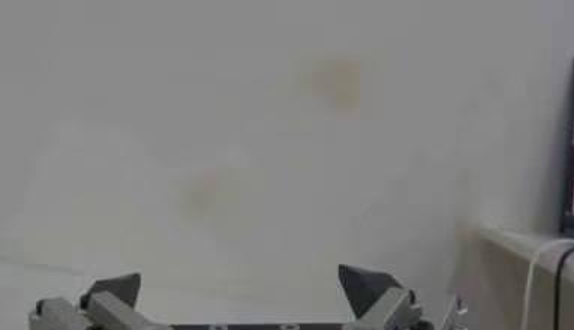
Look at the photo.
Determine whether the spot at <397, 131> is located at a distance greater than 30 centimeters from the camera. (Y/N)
Y
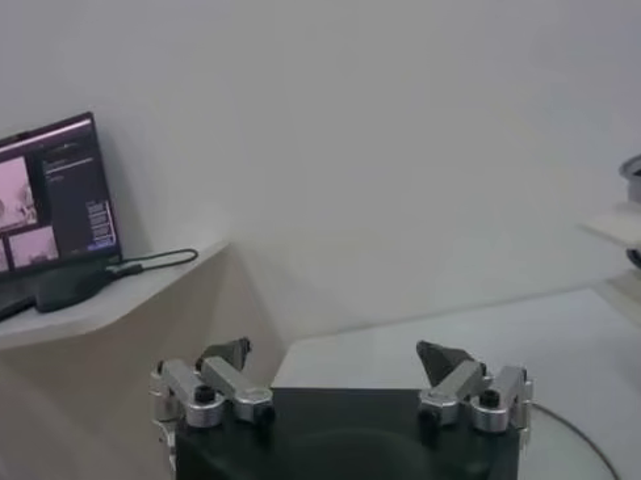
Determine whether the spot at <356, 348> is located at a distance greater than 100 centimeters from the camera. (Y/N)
N
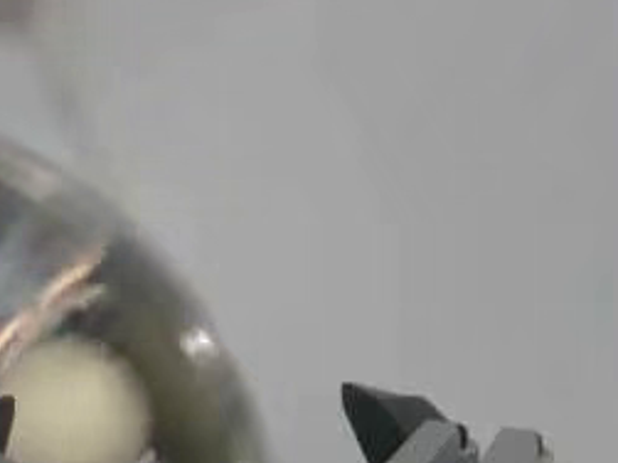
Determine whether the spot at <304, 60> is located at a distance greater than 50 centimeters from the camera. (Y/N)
Y
